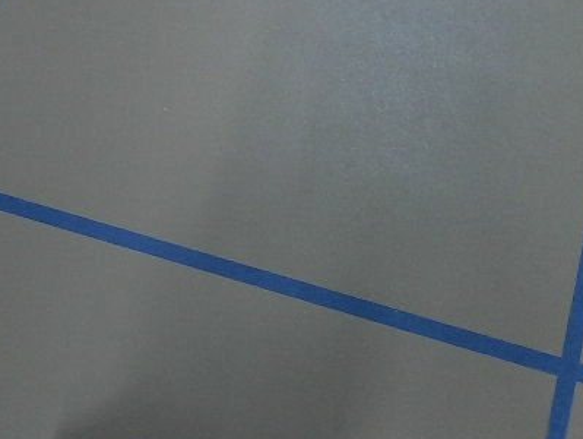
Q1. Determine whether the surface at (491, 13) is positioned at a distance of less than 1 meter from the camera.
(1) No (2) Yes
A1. 2

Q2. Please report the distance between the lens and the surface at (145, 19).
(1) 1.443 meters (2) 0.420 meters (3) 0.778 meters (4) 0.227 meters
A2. 2

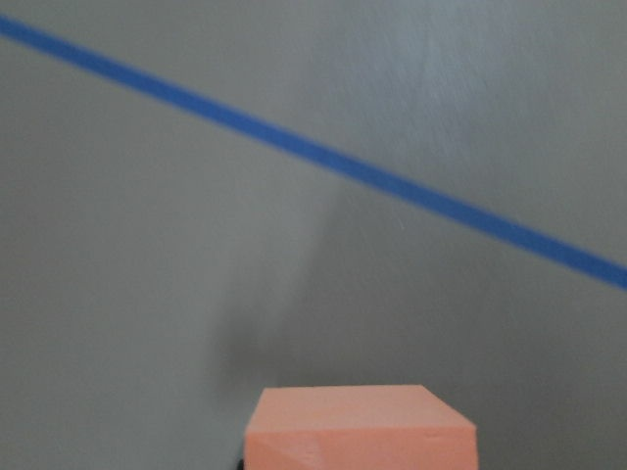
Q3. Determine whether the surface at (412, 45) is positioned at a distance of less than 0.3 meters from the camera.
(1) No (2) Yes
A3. 2

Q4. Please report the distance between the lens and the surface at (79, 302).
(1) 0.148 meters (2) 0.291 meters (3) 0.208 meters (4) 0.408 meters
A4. 3

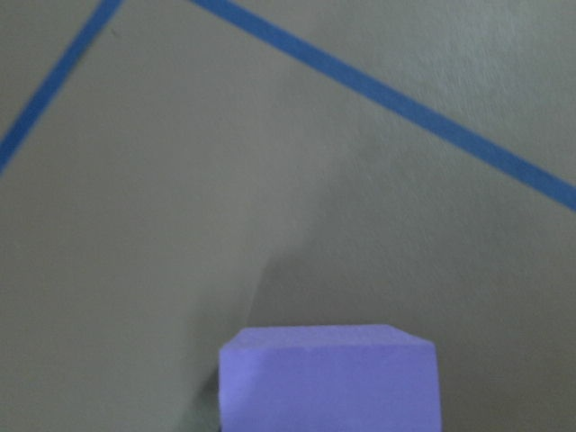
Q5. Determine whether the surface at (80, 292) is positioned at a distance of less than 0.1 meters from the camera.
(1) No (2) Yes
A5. 1

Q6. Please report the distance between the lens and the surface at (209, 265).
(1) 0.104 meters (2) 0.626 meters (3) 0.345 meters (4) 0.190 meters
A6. 4

